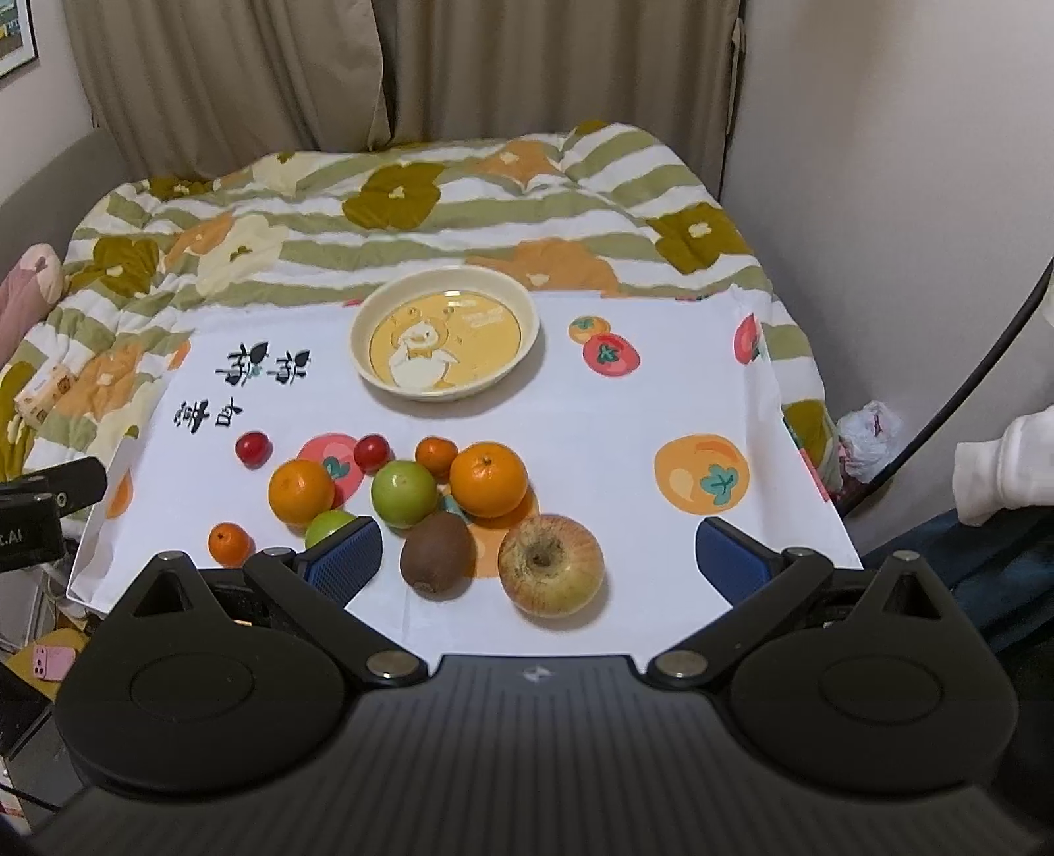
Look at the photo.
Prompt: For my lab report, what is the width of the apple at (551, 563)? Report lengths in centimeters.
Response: 7.1 centimeters

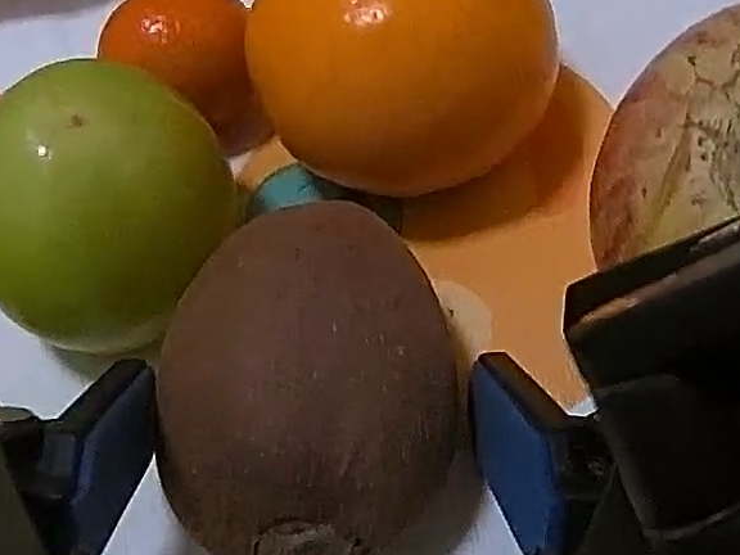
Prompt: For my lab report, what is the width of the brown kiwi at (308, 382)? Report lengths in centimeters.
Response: 4.9 centimeters

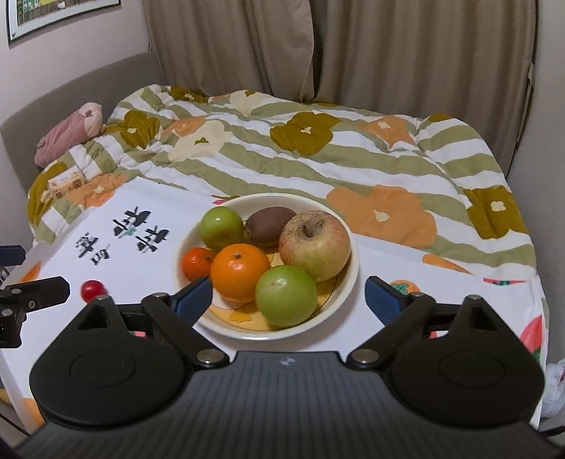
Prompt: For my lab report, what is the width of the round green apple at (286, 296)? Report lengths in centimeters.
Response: 5.4 centimeters

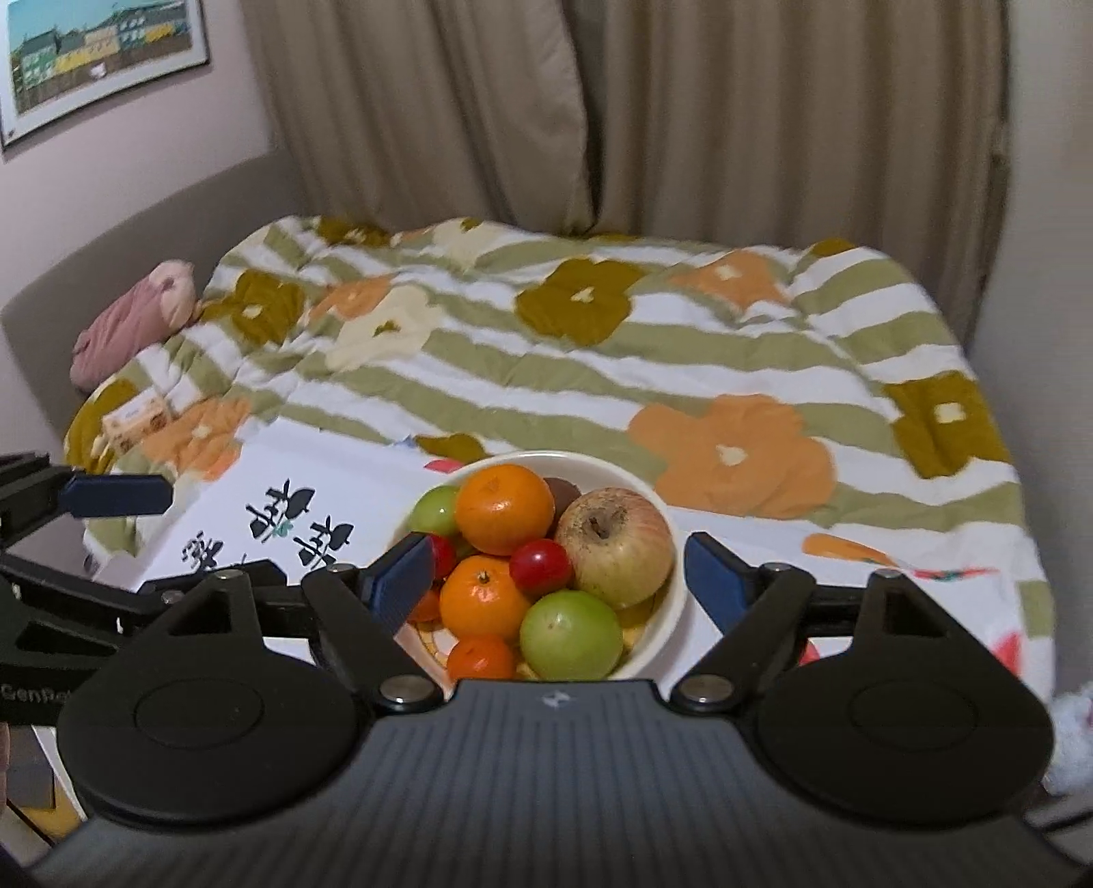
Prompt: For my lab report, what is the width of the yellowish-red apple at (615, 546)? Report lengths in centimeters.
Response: 5.9 centimeters

